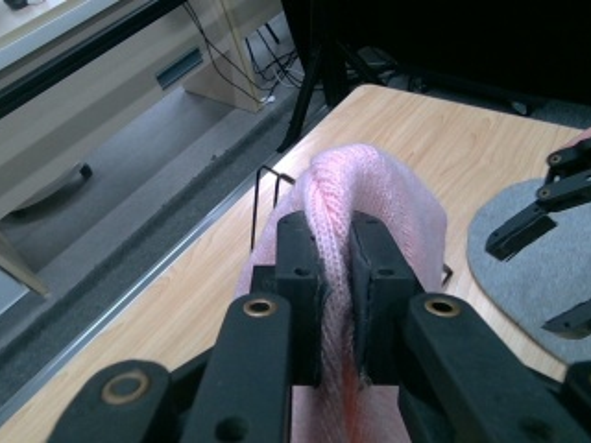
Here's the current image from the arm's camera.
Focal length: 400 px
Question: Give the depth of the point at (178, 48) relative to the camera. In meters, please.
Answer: 1.441 meters.

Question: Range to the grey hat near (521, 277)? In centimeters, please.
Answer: 43.4 centimeters.

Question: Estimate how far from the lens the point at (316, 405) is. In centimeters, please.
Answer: 8.7 centimeters.

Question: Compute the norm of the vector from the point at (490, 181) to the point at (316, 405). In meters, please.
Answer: 0.522 meters.

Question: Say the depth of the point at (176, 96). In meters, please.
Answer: 2.102 meters.

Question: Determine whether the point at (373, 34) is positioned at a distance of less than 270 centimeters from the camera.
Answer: Yes.

